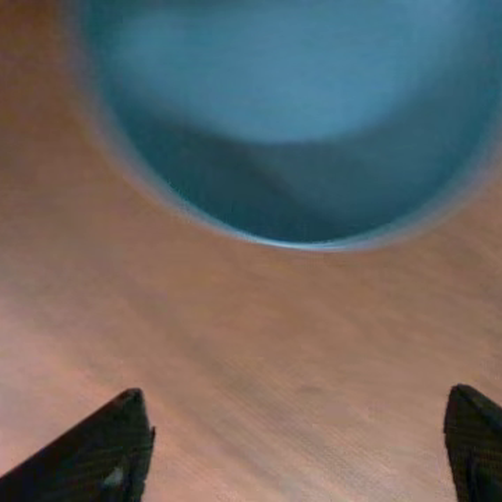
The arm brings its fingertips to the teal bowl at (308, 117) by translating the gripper 0.4 cm right, 2.9 cm up and 18.4 cm forward.
